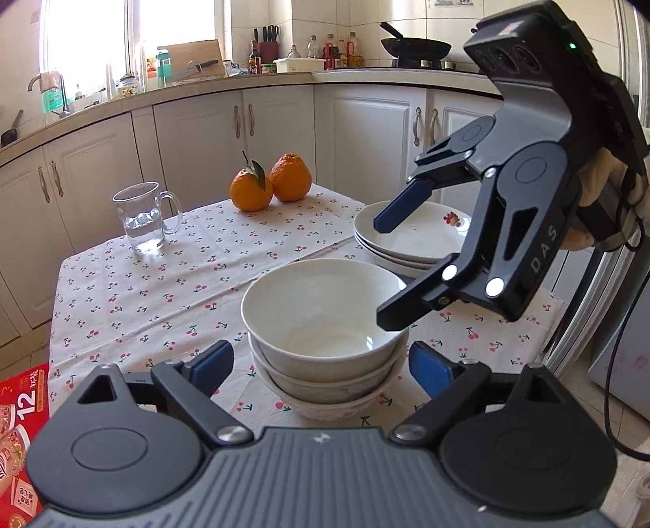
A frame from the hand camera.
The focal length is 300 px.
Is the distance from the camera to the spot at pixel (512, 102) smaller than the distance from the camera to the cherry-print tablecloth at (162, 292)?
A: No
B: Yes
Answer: B
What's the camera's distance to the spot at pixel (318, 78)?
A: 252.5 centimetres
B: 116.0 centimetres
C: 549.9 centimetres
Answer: B
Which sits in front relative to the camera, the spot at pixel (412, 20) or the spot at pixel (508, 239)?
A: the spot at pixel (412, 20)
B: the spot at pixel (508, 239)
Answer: B
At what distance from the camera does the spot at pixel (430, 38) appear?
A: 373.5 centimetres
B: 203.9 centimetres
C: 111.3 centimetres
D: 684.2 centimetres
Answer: C
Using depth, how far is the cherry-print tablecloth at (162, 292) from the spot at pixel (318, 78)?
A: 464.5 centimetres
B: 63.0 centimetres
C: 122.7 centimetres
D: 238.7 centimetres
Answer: C
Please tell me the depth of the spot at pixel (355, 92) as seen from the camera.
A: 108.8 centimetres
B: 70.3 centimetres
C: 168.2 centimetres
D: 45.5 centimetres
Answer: A
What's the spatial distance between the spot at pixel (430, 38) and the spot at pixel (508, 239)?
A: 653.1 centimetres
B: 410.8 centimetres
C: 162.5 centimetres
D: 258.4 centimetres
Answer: C
